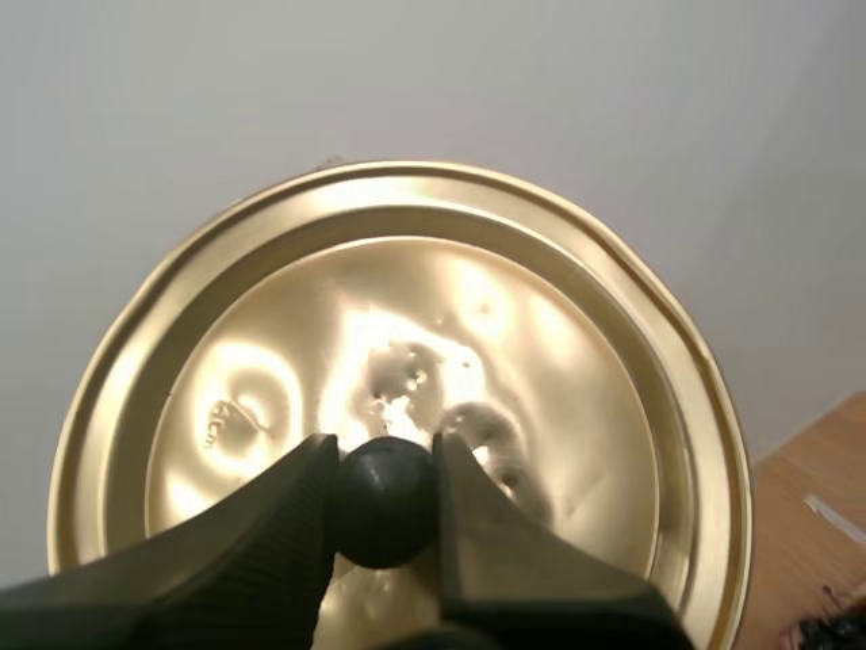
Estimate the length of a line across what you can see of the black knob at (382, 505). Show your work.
True size: about 2.7 cm
Endpoints: (382, 438), (382, 568)
Size in the image = 568 - 438 = 130 px
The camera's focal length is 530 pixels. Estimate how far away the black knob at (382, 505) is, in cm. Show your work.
Distance from the camera = focal length * true size / size in the image = 530 * 2.7 / 130 = 11.0 cm
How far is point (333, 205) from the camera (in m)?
0.140
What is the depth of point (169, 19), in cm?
31.3
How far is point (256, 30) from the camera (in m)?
0.317
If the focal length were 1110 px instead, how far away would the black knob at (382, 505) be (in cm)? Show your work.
Distance from the camera = focal length * true size / size in the image = 1110 * 2.7 / 130 = 23.1 cm
